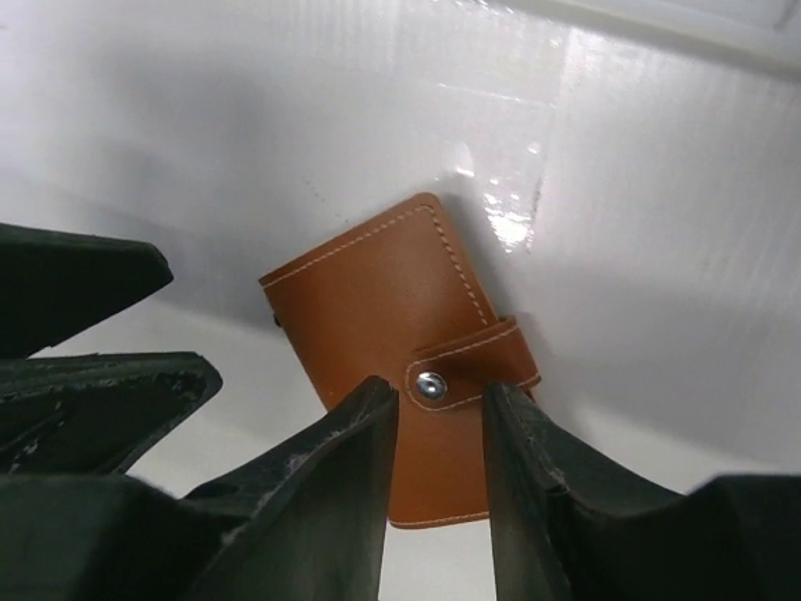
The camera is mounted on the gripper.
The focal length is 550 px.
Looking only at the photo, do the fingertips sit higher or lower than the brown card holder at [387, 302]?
Lower.
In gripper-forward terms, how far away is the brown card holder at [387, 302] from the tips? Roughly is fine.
Approx. 0.03 metres.
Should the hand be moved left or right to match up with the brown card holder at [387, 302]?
Left.
